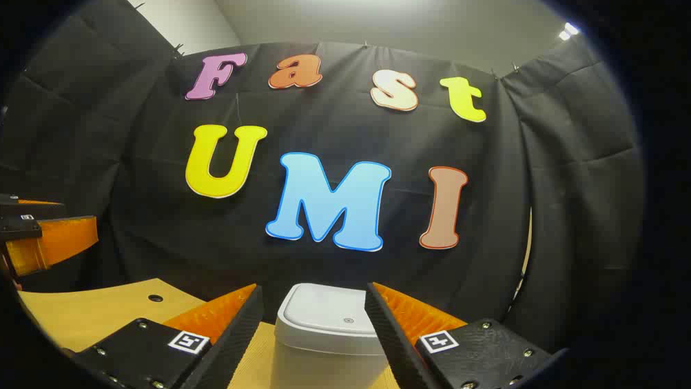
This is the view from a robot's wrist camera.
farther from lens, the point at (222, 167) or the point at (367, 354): the point at (222, 167)
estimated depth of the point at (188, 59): 66.6 cm
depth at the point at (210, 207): 62.9 cm
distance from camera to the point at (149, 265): 56.2 cm
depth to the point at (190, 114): 66.7 cm
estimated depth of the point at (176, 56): 65.9 cm
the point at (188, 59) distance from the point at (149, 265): 111.4 cm
